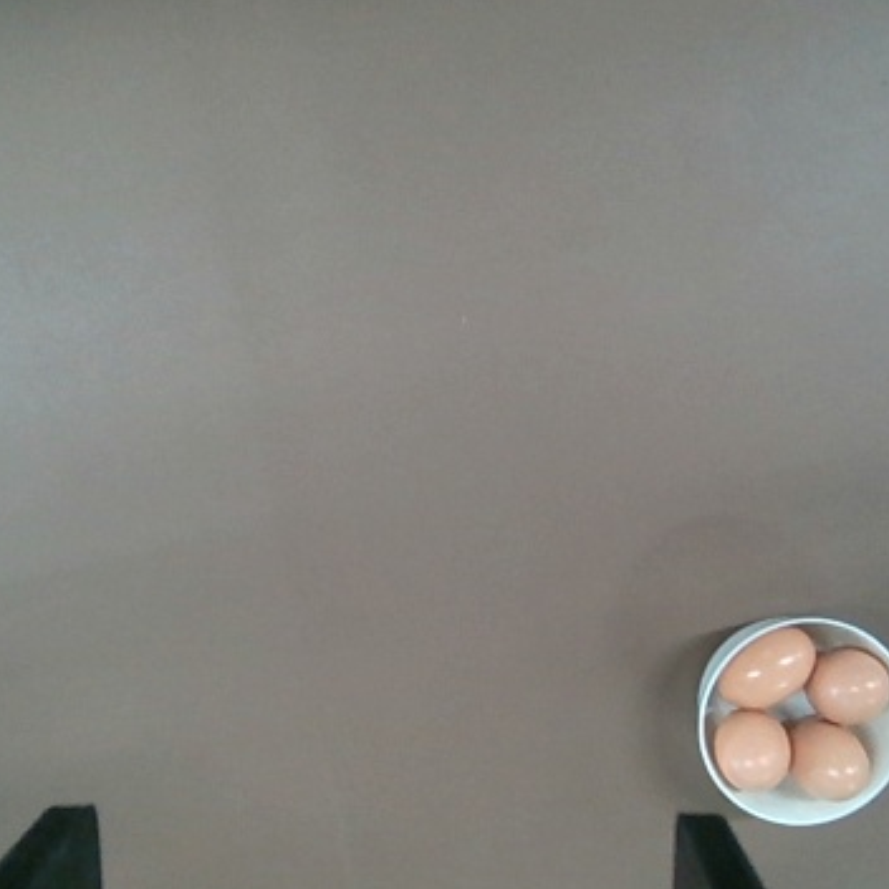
* **required lateral move for the brown egg seen at x=849, y=688:** right
* **the white bowl seen at x=784, y=804 camera depth:** 0.545m
* **required lateral move for the white bowl seen at x=784, y=804:** right
* **the brown egg seen at x=849, y=688 forward offset from the jaw tips along the gripper's axis:** 0.356m
